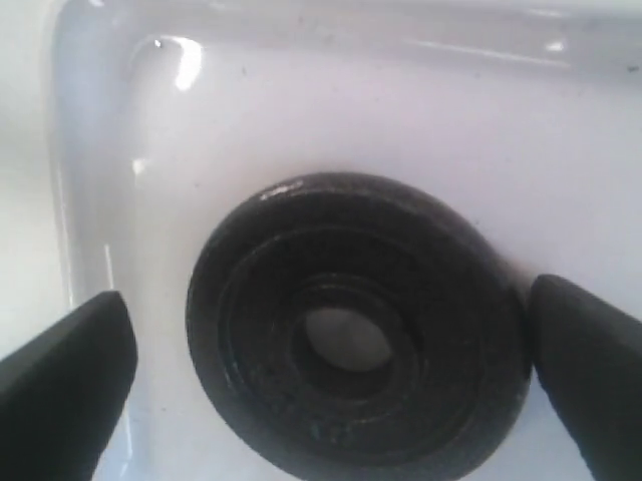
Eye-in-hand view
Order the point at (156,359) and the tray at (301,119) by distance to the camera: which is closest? the tray at (301,119)
